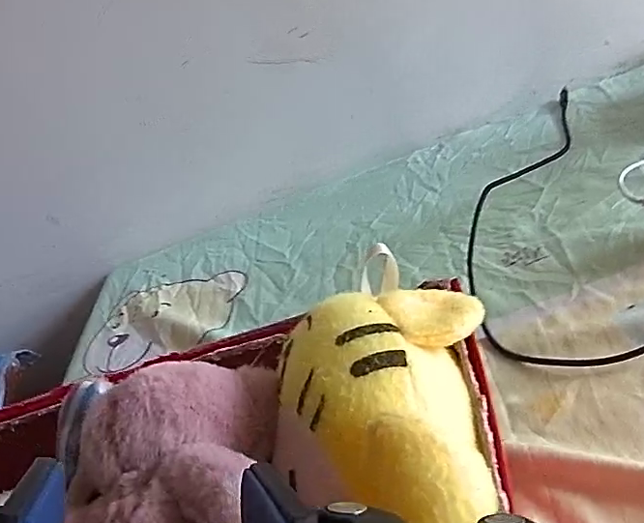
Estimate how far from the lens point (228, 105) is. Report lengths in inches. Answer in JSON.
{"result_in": 25.5}
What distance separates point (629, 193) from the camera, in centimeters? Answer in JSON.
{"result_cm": 48.7}
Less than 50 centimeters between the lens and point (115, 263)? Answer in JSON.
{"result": false}
